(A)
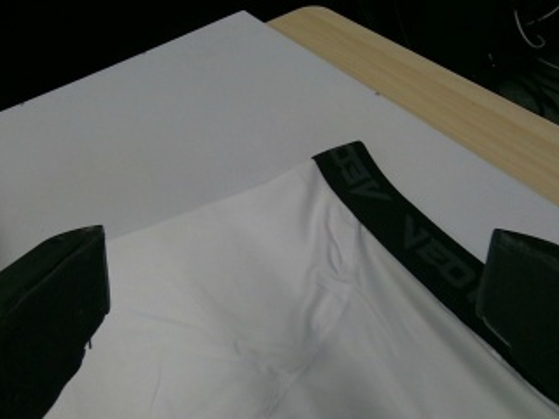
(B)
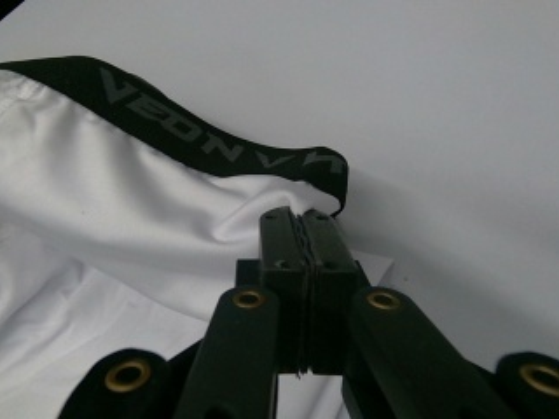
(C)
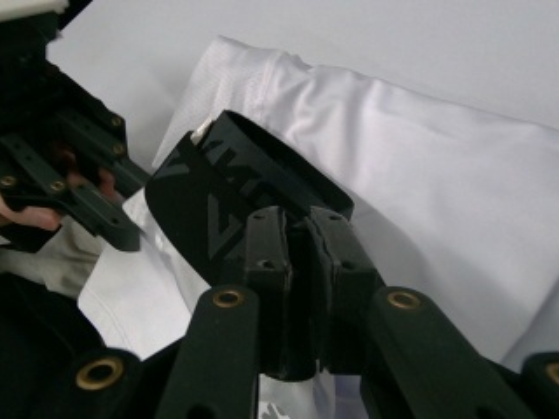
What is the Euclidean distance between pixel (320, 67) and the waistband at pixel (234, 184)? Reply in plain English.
The distance is about 9.7 centimeters.
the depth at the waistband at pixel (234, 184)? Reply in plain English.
It's about 15.3 centimeters away.
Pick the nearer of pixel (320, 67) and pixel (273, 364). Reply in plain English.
I'd say pixel (273, 364).
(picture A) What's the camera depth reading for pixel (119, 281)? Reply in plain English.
Close to 22.0 centimeters.
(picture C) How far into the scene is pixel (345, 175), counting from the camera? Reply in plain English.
Roughly 19.6 centimeters from the viewpoint.
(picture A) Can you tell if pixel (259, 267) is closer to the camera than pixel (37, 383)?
No.
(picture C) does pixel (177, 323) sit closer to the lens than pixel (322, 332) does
No.
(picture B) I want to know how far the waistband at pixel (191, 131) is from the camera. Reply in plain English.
Estimated at 14.9 centimeters.
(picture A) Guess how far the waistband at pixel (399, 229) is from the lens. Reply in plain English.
Around 23.1 centimeters.
